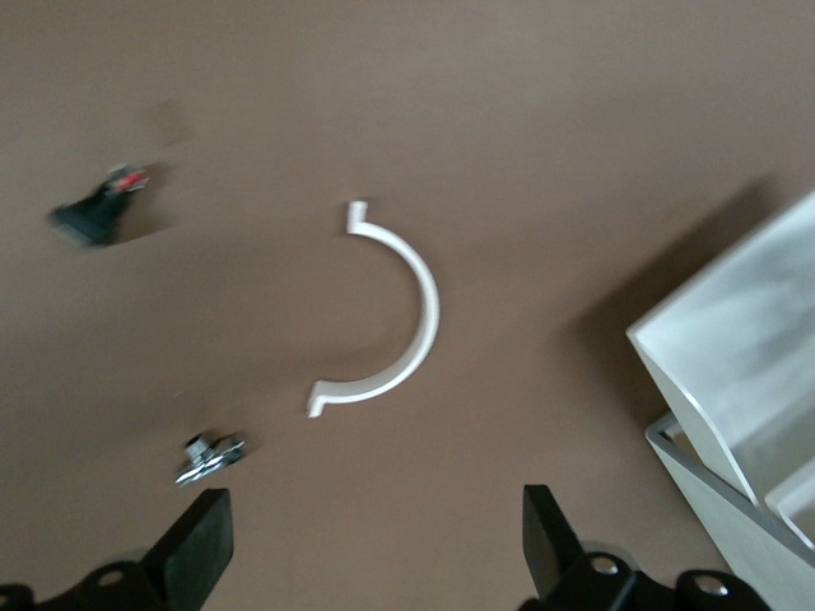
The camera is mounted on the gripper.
Q1. How far back from the lens is the white C-shaped strip?
A1. 44.5 cm

Q2. Which way is the white C-shaped strip from the fingertips, left or right, and how far?
A2. 6.7 cm to the left

